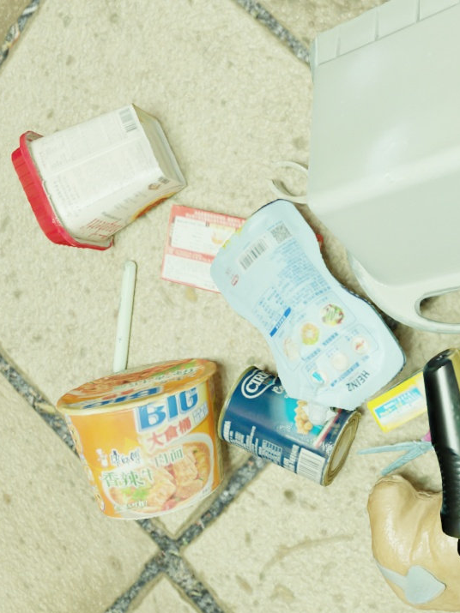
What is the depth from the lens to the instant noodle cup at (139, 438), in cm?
74.1
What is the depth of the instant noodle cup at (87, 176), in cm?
75.2
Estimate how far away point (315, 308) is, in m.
0.66
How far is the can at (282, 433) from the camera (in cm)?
72.1
